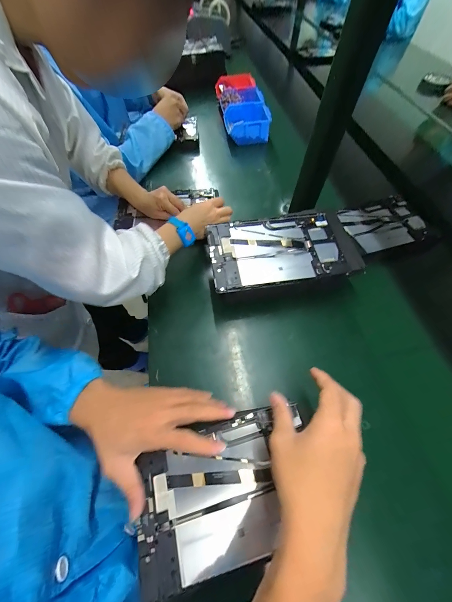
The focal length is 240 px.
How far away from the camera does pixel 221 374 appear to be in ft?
1.313

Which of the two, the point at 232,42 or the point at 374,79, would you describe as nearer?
the point at 232,42

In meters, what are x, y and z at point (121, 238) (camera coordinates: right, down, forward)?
(-0.158, -0.095, 0.359)

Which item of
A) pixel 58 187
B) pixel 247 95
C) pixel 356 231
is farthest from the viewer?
pixel 247 95

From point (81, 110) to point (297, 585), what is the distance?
0.787m

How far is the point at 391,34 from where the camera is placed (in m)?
1.316

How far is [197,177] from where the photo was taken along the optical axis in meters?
0.753

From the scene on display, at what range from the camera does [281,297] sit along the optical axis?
0.435m

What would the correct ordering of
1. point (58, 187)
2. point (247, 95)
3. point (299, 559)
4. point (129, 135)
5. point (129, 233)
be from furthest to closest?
point (247, 95) > point (129, 135) > point (129, 233) > point (58, 187) > point (299, 559)

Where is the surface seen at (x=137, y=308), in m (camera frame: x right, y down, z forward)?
(-0.413, 0.033, 1.106)

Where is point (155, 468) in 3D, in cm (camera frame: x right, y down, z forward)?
(-9.4, 22.1, 31.2)

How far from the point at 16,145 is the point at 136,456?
361mm

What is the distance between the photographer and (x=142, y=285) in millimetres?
379

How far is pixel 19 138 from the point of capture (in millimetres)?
225

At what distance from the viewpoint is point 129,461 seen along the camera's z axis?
11.67 inches

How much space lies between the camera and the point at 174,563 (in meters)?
0.270

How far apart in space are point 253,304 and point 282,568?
1.082 ft

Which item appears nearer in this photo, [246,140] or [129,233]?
[129,233]

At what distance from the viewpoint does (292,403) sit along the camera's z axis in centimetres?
35.2

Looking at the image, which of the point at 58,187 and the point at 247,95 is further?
the point at 247,95

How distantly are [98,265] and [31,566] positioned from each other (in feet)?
0.987

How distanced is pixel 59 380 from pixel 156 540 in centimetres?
22.8

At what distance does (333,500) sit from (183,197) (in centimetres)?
62.8
